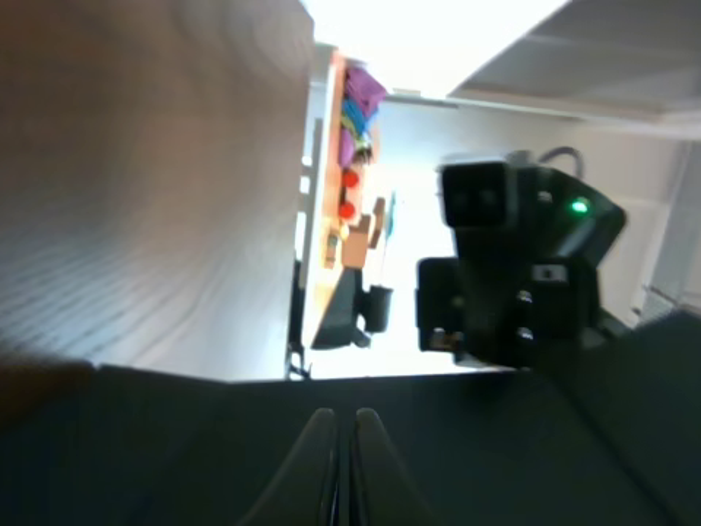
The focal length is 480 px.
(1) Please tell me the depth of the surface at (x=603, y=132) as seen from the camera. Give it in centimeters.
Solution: 271.7 cm
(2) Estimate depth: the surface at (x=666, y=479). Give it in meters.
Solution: 0.166 m
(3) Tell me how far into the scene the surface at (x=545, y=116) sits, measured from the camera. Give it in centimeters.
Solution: 268.6 cm
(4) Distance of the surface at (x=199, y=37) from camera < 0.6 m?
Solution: Yes
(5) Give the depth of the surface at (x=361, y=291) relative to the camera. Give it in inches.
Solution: 93.9 in
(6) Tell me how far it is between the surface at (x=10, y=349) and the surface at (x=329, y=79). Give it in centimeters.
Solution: 103.4 cm
